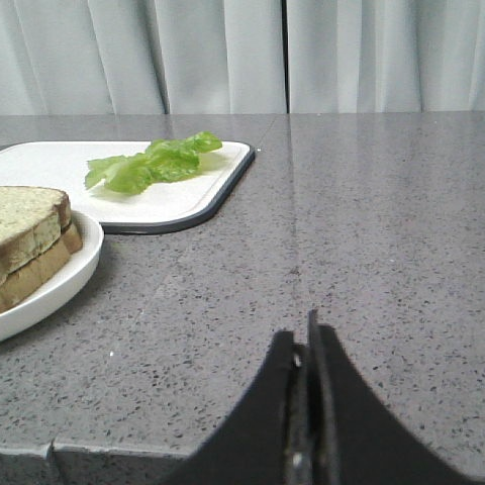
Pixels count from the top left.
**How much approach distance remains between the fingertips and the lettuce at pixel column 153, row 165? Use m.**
0.378 metres

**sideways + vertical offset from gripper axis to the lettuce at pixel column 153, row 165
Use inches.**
Left: 5.7 inches, down: 1.6 inches

